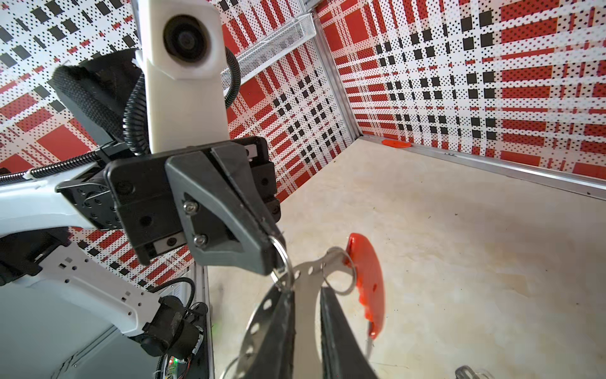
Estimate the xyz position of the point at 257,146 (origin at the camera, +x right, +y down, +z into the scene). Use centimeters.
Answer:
(-4.0, -3.0, 17.3)

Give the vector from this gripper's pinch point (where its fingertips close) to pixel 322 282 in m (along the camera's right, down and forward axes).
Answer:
(0.010, -0.001, 0.021)

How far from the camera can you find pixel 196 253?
0.13 metres

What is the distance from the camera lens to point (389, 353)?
0.33 metres

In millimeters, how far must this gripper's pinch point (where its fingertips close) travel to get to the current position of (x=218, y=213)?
57

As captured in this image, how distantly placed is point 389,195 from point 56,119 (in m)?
0.85

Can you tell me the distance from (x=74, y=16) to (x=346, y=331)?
79.4 cm

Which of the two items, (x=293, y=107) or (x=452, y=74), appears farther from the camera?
(x=293, y=107)

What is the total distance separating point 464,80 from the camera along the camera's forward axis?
1.519 feet

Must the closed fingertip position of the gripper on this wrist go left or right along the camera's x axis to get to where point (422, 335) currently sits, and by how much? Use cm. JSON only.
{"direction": "right", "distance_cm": 17.7}

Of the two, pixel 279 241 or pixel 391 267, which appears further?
pixel 391 267

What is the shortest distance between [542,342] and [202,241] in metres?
0.41

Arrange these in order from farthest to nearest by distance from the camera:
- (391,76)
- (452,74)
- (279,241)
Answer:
(391,76) → (452,74) → (279,241)

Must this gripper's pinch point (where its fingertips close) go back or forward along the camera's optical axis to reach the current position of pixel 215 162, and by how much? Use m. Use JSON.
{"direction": "forward", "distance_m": 0.032}

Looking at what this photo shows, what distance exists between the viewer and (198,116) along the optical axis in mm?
129

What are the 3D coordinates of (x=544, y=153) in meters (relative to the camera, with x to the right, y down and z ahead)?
(0.485, -0.061, 0.430)

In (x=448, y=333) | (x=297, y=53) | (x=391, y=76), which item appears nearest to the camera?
(x=448, y=333)

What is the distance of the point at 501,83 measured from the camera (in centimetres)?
41.4

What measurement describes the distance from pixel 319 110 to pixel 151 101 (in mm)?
755

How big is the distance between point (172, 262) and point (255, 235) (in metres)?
0.82

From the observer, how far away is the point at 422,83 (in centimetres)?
54.7

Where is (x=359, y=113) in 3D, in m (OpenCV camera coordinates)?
(0.209, -0.264, 0.828)

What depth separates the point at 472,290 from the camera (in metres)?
0.33

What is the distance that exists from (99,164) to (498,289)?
21.46 inches

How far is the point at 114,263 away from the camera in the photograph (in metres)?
0.67

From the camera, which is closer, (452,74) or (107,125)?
(107,125)

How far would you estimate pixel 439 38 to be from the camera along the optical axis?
1.474ft
